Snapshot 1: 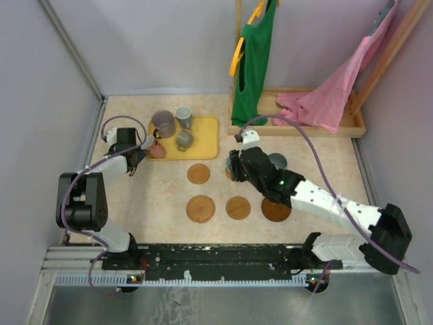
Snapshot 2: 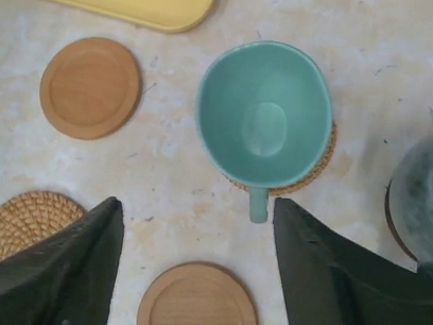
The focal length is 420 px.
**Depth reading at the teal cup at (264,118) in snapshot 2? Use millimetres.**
318

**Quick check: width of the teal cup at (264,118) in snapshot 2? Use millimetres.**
85

